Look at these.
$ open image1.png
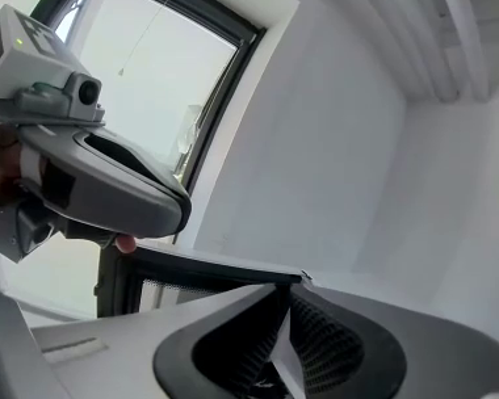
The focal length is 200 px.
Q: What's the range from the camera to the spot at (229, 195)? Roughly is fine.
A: around 663 millimetres
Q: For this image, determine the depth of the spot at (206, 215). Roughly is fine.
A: around 651 millimetres
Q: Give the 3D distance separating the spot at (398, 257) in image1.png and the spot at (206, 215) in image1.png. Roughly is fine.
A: around 1036 millimetres
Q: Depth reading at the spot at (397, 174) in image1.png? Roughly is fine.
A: around 1018 millimetres
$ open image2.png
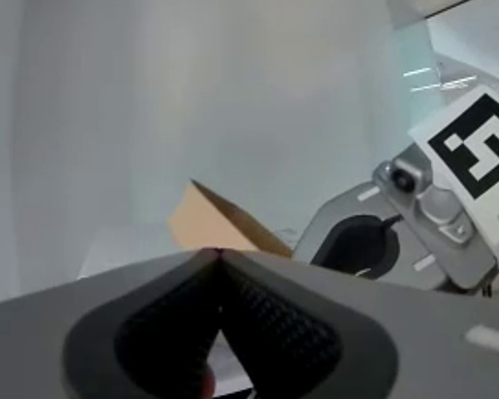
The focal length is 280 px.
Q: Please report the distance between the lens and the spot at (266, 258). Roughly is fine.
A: around 111 millimetres
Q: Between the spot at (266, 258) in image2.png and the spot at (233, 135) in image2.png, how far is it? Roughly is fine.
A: around 1233 millimetres
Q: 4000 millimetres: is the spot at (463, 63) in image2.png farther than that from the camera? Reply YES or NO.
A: NO
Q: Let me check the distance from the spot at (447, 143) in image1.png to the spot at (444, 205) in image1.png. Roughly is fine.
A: around 367 millimetres
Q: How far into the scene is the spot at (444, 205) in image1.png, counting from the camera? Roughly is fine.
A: around 728 millimetres
